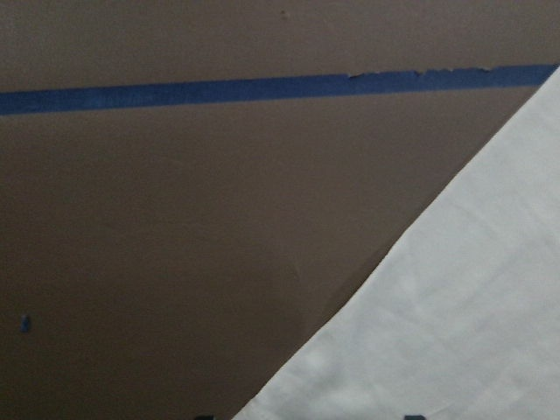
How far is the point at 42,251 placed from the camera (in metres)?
0.178

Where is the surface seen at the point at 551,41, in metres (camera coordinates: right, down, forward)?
(0.125, -0.079, 0.186)

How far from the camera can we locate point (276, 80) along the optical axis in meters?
0.180

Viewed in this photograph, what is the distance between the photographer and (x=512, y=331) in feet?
0.627

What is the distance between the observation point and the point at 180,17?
0.176 metres

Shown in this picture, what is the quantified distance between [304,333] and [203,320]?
0.152 ft

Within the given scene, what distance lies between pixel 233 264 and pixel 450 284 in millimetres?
101

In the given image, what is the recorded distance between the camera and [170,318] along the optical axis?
0.600 ft

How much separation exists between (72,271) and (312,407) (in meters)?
0.124

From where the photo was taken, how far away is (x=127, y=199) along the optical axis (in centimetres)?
17.9

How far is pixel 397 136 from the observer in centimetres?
18.4

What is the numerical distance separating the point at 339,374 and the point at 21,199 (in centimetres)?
16.2

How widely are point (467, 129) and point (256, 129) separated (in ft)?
0.316

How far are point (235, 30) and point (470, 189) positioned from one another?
128 mm

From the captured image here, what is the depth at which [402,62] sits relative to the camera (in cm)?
18.3

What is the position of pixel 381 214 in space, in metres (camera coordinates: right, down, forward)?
(0.046, 0.001, 0.186)

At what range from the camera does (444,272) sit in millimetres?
189

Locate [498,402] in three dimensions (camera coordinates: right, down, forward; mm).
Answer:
(104, 90, 193)
